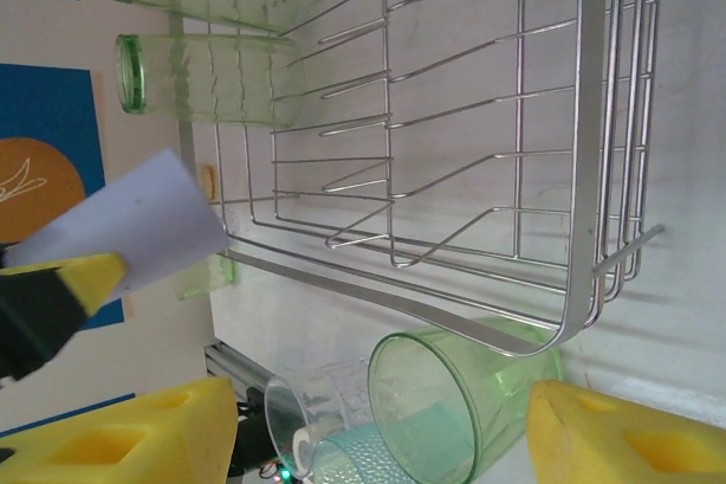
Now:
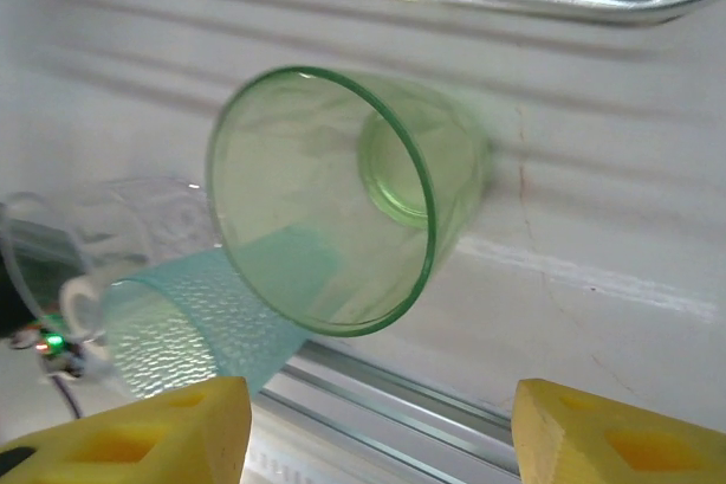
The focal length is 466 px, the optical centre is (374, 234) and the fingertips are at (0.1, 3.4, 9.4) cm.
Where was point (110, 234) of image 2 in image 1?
[324, 398]
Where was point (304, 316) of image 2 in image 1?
[421, 477]
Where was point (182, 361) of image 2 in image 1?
out of view
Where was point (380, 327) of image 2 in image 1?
out of view
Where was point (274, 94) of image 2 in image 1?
[399, 342]
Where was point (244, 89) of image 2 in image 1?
[381, 341]
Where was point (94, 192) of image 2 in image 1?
[314, 374]
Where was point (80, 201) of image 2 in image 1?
[306, 379]
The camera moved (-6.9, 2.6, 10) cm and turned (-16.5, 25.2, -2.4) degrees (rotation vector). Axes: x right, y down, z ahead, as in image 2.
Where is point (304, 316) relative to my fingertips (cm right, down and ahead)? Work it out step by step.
Match in image 1: (421, 477)
Lens distortion: small
With the camera's turn undone = (421, 477) rotated by (16.5, -25.2, 2.4) degrees = (207, 329)
Parallax in x = 207 - 304 = -97 px
Pixels from centre = 207 - 374 = -167 px
Depth = (focal length * move right - pixels from centre * move ahead) / parallax = (466 * (-6.9) - (-167) * 10) / (-97) = (-3215.4 - (-1670)) / (-97) = -1545.4 / (-97) = 15.9 cm
Right of the camera = (x - centre x) * depth / focal length = (304 - 374) * 15.9 / 466 = -2.4 cm
Down from the camera = (y - centre y) * depth / focal length = (316 - 234) * 15.9 / 466 = 2.8 cm
Offset = (right, down, depth) - fingertips = (-2.4, 2.8, 15.9) - (0.1, 3.4, 9.4) = (-2.5, -0.6, 6.5) cm
Between the fingers? no
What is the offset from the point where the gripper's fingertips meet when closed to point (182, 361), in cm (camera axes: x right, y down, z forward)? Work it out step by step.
Match in image 1: out of view, so can't triangulate
Depth ≈ 20.6 cm
Right of the camera = (x - centre x) * depth / focal length = (182 - 374) * 20.6 / 466 = -8.5 cm
Down from the camera = (y - centre y) * depth / focal length = (361 - 234) * 20.6 / 466 = 5.6 cm
Offset = (right, down, depth) - fingertips = (-8.5, 5.6, 20.6) - (0.1, 3.4, 9.4) = (-8.6, 2.2, 11.2) cm
Between the fingers? no
